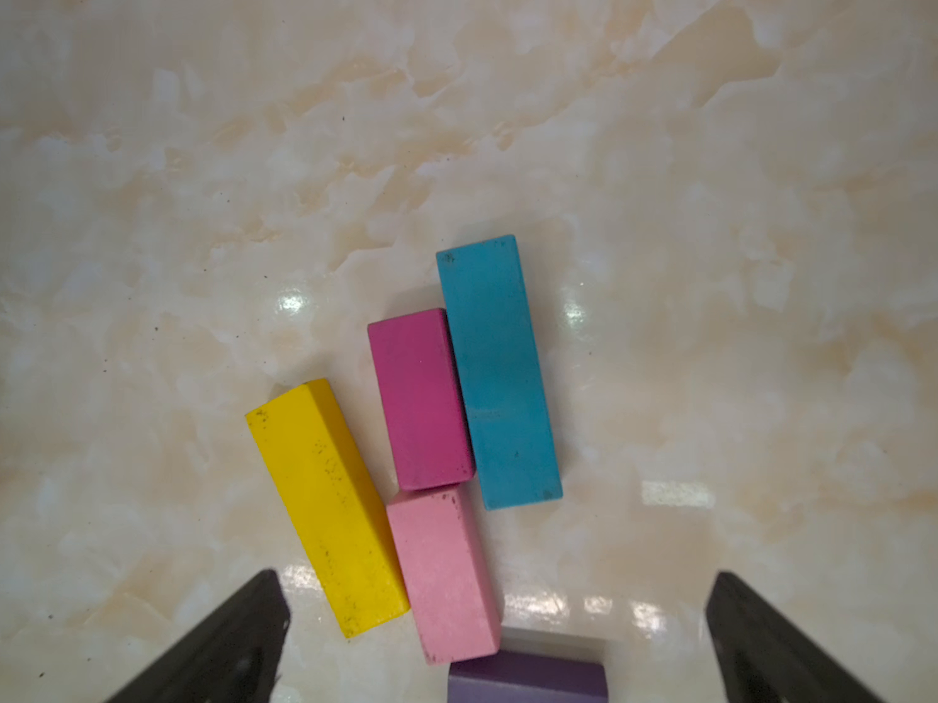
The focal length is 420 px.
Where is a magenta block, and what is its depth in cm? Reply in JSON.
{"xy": [419, 398], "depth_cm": 15.6}
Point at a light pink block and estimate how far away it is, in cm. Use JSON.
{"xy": [442, 576], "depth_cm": 15.8}
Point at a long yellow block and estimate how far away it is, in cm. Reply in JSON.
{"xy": [329, 503], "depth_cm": 16.2}
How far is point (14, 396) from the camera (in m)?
0.190
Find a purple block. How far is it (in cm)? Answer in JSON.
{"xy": [525, 702], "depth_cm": 15.7}
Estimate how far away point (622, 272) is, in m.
0.162
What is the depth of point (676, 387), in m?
0.162
